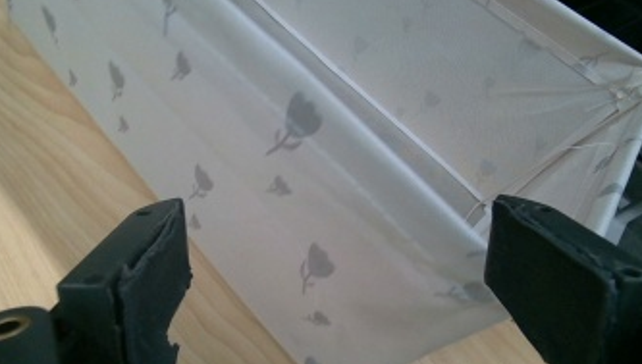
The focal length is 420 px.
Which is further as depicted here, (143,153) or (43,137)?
(43,137)

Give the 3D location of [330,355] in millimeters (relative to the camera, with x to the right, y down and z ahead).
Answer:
(6, 106, 253)

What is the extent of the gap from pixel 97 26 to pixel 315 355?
253 millimetres

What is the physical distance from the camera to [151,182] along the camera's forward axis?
32.3 centimetres

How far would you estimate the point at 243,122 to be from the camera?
202 millimetres

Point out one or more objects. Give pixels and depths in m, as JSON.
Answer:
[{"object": "box", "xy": [311, 220], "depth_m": 0.202}]

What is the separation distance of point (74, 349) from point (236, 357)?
243mm

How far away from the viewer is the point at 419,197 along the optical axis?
0.158 m

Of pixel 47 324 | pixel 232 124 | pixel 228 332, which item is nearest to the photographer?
pixel 47 324

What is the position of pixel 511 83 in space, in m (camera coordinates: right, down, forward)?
(0.172, -0.089, 0.387)

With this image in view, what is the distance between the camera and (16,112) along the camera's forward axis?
33.6 cm

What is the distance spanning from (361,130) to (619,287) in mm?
111

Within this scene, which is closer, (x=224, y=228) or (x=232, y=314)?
(x=224, y=228)

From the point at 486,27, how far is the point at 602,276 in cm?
36.5

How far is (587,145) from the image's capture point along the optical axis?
34.3 cm

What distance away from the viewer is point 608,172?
230mm

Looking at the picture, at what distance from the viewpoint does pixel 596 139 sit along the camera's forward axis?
0.334 m

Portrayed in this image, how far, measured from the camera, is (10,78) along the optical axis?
1.161 feet
